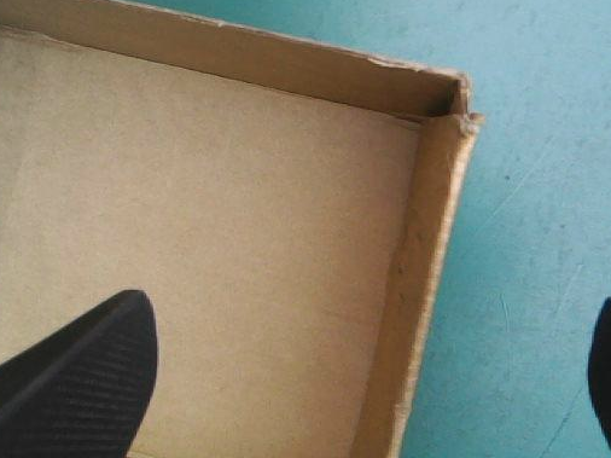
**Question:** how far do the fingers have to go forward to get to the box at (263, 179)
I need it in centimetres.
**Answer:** 14.3 centimetres.

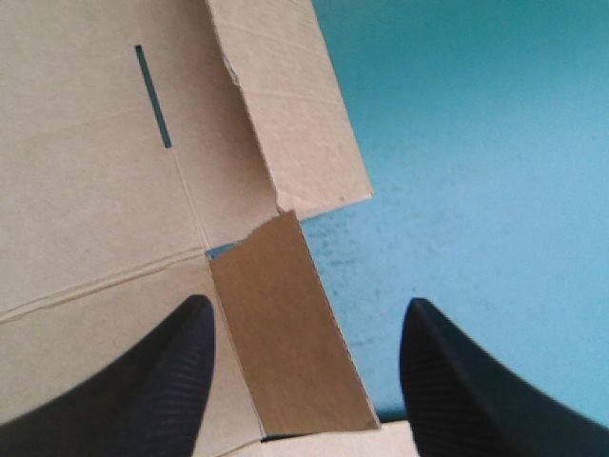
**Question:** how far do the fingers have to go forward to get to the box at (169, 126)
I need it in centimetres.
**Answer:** 14.9 centimetres.

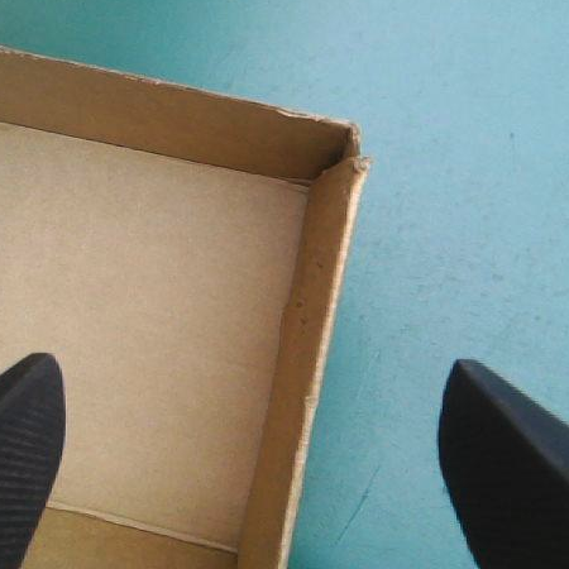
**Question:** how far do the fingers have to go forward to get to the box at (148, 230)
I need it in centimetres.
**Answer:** 14.4 centimetres.

